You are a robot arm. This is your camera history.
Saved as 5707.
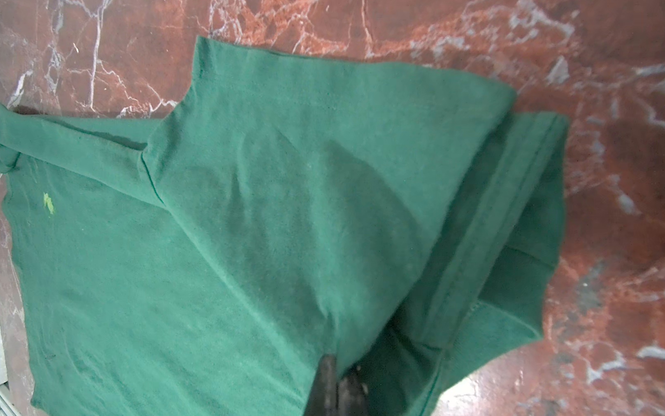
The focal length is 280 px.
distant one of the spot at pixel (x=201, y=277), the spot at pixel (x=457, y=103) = the spot at pixel (x=201, y=277)
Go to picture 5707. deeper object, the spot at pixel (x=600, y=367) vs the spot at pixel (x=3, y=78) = the spot at pixel (x=3, y=78)
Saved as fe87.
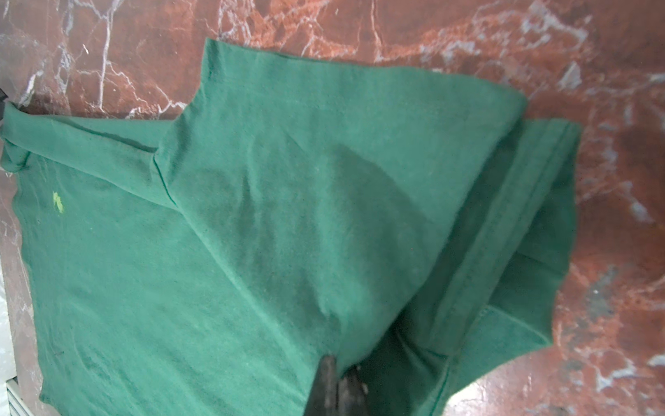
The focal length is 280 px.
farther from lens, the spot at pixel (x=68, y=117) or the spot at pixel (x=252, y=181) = the spot at pixel (x=68, y=117)
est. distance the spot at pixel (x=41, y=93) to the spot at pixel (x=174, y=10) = 11in
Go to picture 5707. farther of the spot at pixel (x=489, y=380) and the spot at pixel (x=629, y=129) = the spot at pixel (x=489, y=380)
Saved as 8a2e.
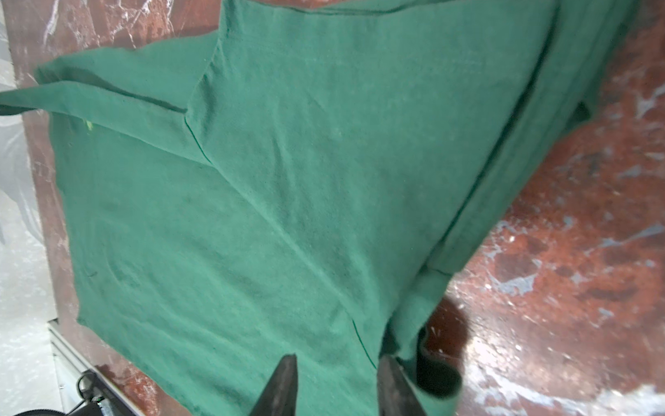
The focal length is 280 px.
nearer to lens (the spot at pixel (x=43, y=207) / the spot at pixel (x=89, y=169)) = the spot at pixel (x=89, y=169)
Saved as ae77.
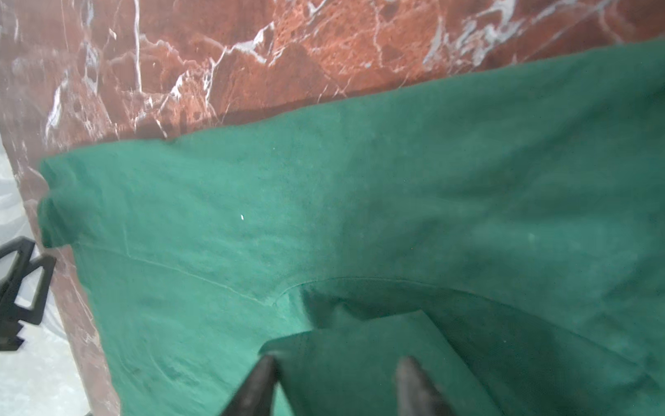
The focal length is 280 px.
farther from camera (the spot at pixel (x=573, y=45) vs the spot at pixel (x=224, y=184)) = the spot at pixel (x=224, y=184)
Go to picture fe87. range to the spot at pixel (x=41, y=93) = 13in
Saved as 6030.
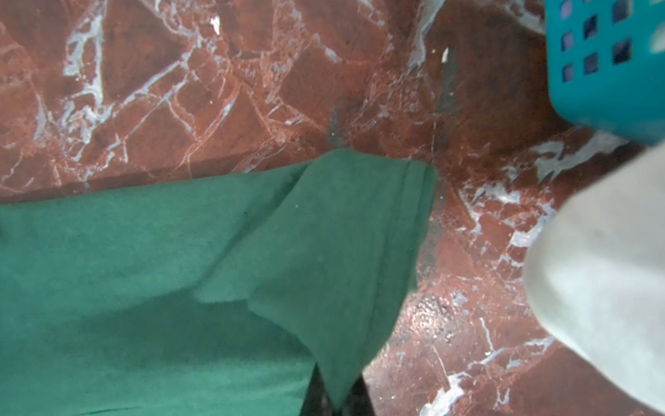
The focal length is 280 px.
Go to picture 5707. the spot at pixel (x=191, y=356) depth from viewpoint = 9in
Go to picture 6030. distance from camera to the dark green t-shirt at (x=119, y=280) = 5in
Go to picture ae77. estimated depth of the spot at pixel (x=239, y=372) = 11in
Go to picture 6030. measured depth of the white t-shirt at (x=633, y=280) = 2in
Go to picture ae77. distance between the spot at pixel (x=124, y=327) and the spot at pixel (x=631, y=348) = 19in
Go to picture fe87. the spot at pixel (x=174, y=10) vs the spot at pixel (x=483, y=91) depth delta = 4in
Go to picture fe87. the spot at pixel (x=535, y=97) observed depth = 4in
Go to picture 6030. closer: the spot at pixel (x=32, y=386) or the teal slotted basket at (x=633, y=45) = the teal slotted basket at (x=633, y=45)
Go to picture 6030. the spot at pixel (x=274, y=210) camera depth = 5in
